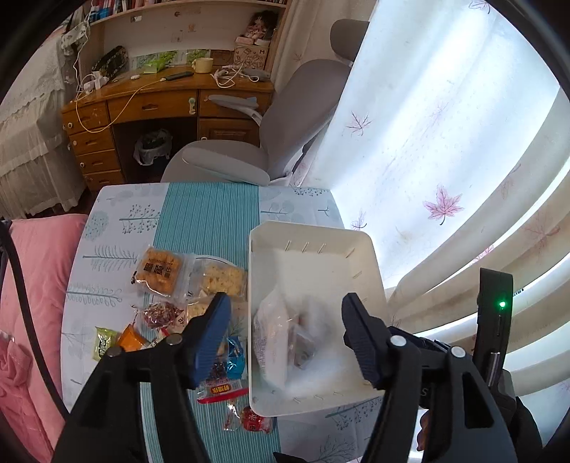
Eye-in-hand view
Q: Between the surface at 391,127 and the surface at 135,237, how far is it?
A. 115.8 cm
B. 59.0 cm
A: B.
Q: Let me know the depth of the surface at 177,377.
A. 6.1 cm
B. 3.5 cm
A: A.
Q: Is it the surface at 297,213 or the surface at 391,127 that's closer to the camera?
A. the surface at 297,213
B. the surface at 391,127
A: B.
